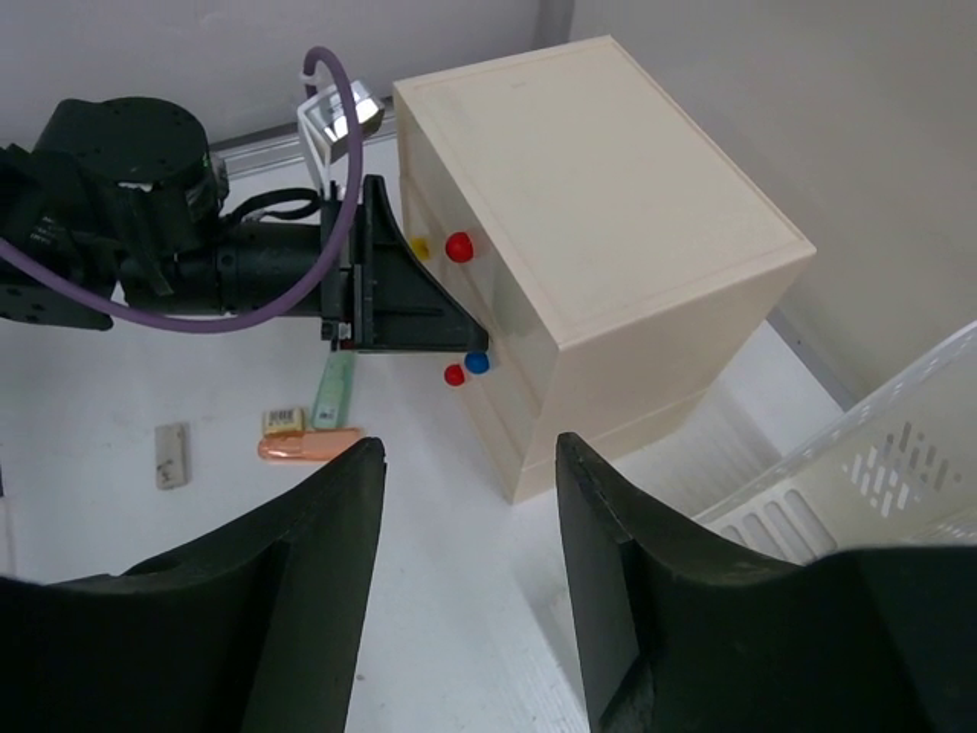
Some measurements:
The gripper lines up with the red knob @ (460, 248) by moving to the left.
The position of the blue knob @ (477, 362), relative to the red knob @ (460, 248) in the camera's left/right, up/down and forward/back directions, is 0.9 cm right, 6.9 cm down and 5.1 cm forward.
